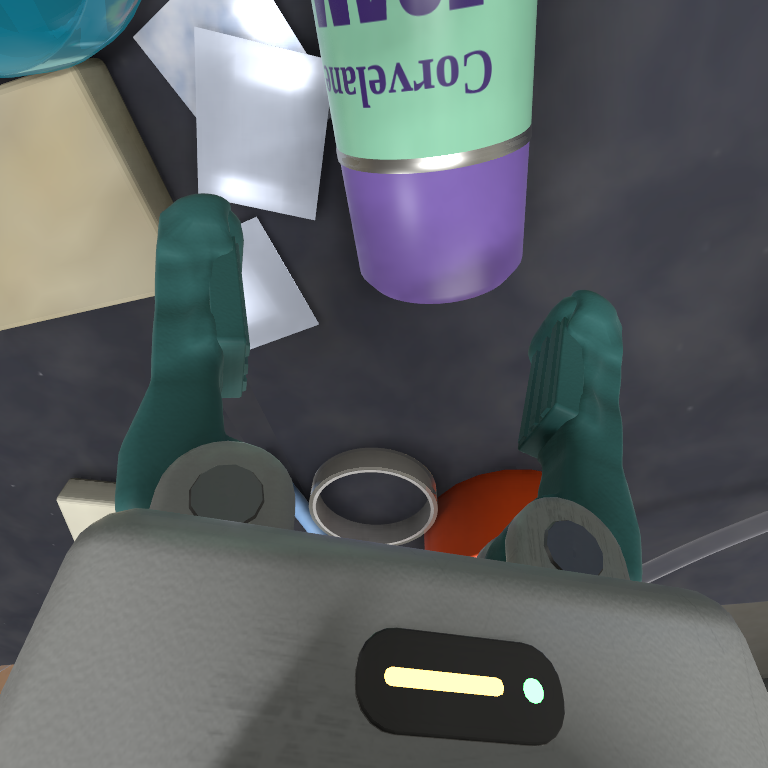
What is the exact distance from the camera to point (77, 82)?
6.76 inches

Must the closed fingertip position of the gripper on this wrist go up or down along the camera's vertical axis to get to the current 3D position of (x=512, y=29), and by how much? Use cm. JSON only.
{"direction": "up", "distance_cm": 6.9}

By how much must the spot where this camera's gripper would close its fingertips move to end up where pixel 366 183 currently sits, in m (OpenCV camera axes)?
(-0.009, -0.039, 0.038)

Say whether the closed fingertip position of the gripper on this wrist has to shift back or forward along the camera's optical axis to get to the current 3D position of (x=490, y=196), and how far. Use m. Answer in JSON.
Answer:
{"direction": "forward", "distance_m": 0.035}

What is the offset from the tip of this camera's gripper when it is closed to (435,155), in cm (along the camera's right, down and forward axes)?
(1.1, -4.1, 2.4)

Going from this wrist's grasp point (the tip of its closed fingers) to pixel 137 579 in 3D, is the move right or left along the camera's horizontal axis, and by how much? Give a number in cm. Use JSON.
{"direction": "left", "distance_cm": 2.5}

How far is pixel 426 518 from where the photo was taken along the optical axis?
1.102 feet

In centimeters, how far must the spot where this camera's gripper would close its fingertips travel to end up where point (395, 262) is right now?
5.3

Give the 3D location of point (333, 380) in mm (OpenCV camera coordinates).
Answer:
(-28, -2, 281)

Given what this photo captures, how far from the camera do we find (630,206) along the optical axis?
8.53 inches

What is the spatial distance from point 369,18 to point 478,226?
6.4cm

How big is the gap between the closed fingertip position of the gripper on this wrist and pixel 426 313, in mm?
133

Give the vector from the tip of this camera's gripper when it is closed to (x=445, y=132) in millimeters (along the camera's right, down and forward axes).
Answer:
(14, -46, 20)

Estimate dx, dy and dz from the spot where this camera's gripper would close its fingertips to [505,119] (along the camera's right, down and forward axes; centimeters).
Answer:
(3.1, -5.2, 2.4)

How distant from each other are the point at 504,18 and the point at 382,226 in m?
0.064

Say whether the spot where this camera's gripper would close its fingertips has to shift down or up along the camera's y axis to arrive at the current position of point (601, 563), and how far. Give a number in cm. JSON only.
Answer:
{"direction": "down", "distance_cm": 5.1}

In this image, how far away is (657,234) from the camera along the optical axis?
224mm

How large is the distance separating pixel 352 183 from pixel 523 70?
0.196ft

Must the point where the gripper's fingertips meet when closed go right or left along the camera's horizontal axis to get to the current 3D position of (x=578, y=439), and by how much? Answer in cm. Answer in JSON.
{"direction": "right", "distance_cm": 3.2}

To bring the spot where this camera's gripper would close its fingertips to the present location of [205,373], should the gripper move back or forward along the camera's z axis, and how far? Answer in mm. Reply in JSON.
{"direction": "back", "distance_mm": 41}
